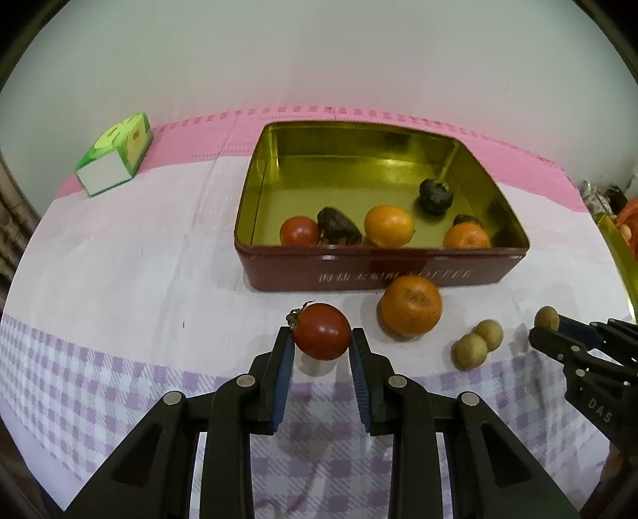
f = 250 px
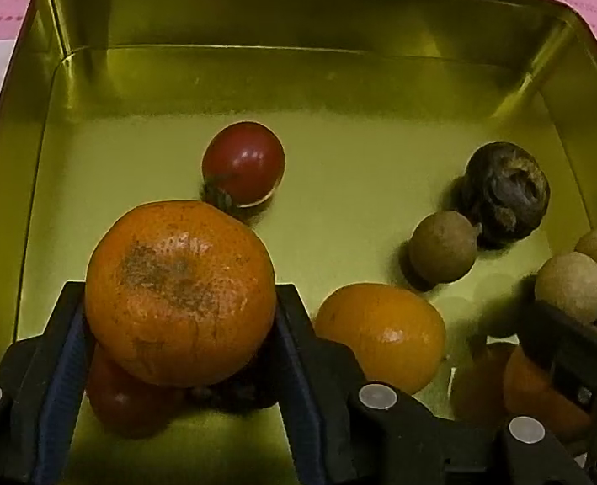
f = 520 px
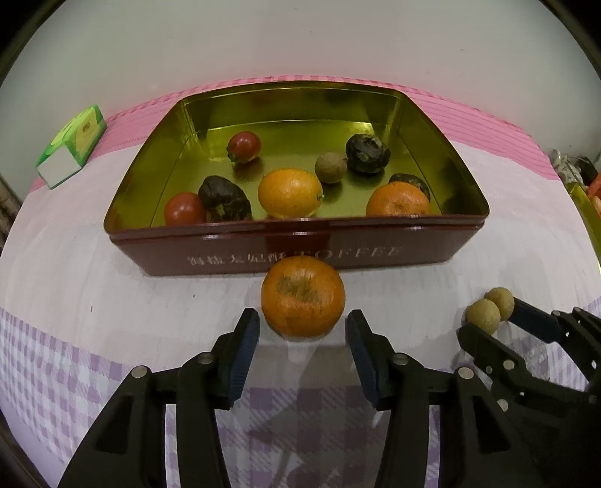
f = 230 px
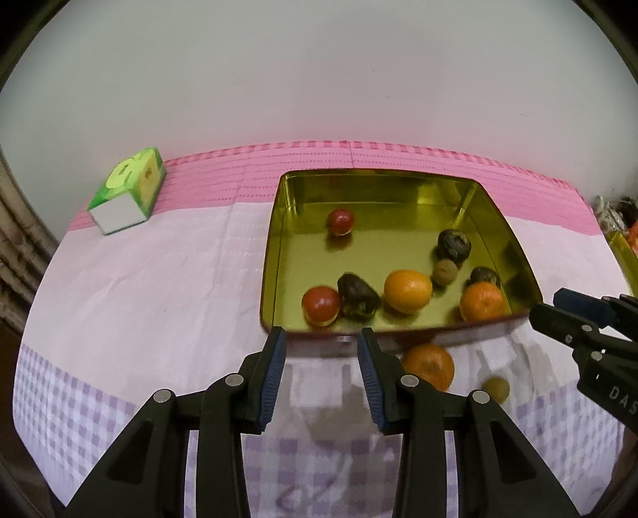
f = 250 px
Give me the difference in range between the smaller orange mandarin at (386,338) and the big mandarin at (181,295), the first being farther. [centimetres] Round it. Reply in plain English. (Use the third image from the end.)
The depth gap between the big mandarin at (181,295) and the farther smaller orange mandarin at (386,338) is 4 cm.

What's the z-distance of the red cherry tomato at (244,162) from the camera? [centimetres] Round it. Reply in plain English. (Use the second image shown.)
In camera coordinates, the red cherry tomato at (244,162) has a depth of 16 cm.

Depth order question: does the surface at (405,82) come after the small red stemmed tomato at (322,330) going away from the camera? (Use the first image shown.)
yes

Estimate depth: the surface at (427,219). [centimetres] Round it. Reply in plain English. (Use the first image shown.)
The surface at (427,219) is at a depth of 22 cm.

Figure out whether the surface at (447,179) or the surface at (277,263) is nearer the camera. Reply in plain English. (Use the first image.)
From the camera's viewpoint, the closer of the surface at (277,263) and the surface at (447,179) is the surface at (277,263).

